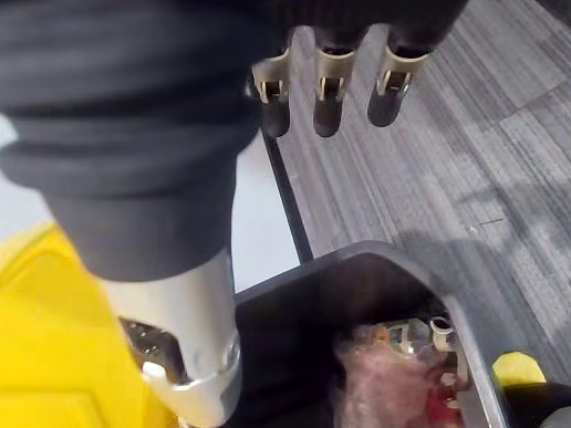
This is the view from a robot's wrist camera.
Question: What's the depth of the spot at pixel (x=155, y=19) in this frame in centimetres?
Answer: 3.9

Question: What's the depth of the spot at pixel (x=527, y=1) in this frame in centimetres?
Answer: 58.7

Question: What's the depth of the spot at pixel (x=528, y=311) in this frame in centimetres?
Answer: 48.4

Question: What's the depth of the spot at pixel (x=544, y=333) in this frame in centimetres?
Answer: 46.7

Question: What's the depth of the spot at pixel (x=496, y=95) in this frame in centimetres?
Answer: 58.1

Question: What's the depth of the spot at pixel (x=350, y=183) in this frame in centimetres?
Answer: 72.1

